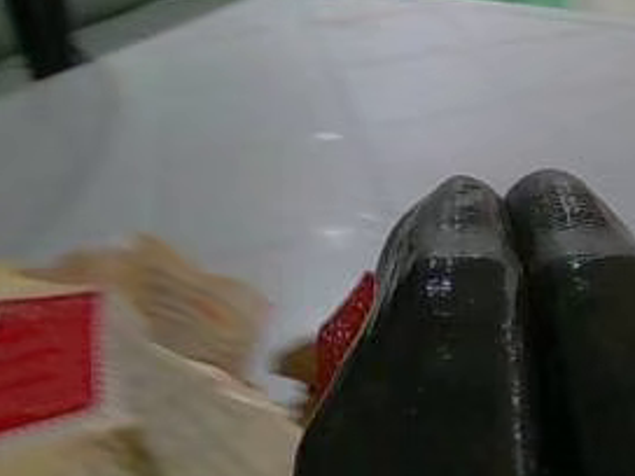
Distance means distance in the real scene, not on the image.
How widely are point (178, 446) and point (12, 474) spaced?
8.8 centimetres

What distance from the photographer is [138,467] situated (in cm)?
24.9

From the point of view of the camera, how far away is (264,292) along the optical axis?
1.267 ft

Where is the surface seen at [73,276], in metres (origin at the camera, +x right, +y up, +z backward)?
(-0.096, -0.014, -0.391)

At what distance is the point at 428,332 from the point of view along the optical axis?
6.5 cm

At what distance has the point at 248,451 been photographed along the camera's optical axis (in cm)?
20.7

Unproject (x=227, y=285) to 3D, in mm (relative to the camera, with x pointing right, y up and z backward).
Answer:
(-36, -19, -393)

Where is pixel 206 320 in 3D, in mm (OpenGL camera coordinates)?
(-41, -31, -371)

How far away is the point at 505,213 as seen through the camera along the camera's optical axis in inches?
3.53

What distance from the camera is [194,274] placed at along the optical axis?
0.40 meters

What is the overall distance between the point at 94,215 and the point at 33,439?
7.20 inches

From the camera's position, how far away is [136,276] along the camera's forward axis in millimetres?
395

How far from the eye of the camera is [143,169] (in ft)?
1.65

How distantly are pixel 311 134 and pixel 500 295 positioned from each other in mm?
468

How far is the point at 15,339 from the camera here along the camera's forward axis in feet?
1.07
